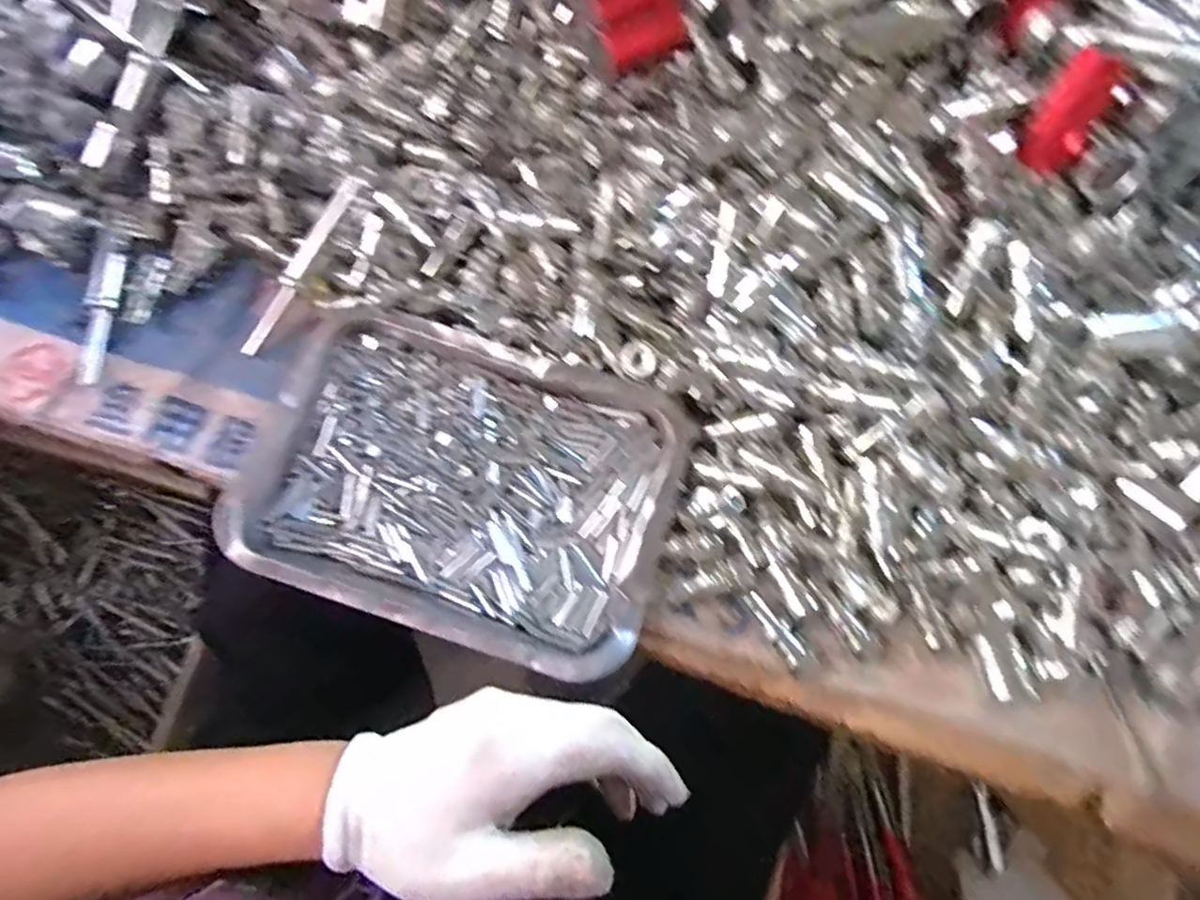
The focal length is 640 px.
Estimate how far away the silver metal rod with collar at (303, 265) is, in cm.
43.9
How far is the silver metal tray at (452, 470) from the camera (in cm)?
39.8
